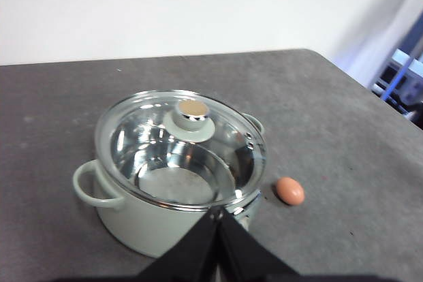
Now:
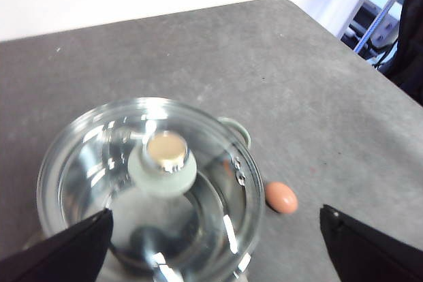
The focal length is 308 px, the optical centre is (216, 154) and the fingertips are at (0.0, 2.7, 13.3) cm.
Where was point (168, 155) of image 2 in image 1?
[193, 113]
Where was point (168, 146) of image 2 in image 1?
[194, 108]
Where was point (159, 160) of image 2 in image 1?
[186, 113]
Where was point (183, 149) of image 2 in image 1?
[205, 110]
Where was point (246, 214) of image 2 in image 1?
[253, 175]
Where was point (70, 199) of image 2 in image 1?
[119, 151]
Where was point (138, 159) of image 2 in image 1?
[172, 118]
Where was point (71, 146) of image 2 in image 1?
[127, 111]
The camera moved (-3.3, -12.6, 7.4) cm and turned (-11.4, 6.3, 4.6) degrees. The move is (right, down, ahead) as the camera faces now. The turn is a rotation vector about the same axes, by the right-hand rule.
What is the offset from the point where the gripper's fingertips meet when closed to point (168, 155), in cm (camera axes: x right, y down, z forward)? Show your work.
Same point in image 1: (193, 113)
Lens distortion: small
Corrected for the turn = (193, 113) rotated by (11.4, -6.3, -4.6) degrees = (150, 50)
Shift in y = 50 − 155 = -105 px
Pixels from centre = 50 − 154 = -104 px
Depth = (focal length × move down − pixels from centre × move ahead) / shift = (308 × (-12.6) − (-104) × 7.4) / (-105) = (-3880.8 − (-769.6)) / (-105) = -3111.2 / (-105) = 29.6 cm
Right of the camera = (x − centre x) × depth / focal length = (168 − 216) × 29.6 / 308 = -4.6 cm
Down from the camera = (y − centre y) × depth / focal length = (155 − 154) × 29.6 / 308 = 0.1 cm
Offset = (right, down, depth) − fingertips = (-4.6, 0.1, 29.6) − (0.0, 2.7, 13.3) = (-4.6, -2.6, 16.3) cm
Would the fingertips close on that exact spot? no
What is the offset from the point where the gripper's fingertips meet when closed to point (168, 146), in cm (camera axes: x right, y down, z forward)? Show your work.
Same point in image 1: (194, 108)
Lens distortion: small
Corrected for the turn = (194, 108) rotated by (11.4, -6.3, -4.6) degrees = (151, 45)
Shift in y = 45 − 146 = -101 px
Pixels from centre = 45 − 154 = -109 px
Depth = (focal length × move down − pixels from centre × move ahead) / shift = (308 × (-12.6) − (-109) × 7.4) / (-101) = (-3880.8 − (-806.6)) / (-101) = -3074.2 / (-101) = 30.4 cm
Right of the camera = (x − centre x) × depth / focal length = (168 − 216) × 30.4 / 308 = -4.7 cm
Down from the camera = (y − centre y) × depth / focal length = (146 − 154) × 30.4 / 308 = -0.8 cm
Offset = (right, down, depth) − fingertips = (-4.7, -0.8, 30.4) − (0.0, 2.7, 13.3) = (-4.7, -3.5, 17.1) cm
Would the fingertips close on that exact spot? no
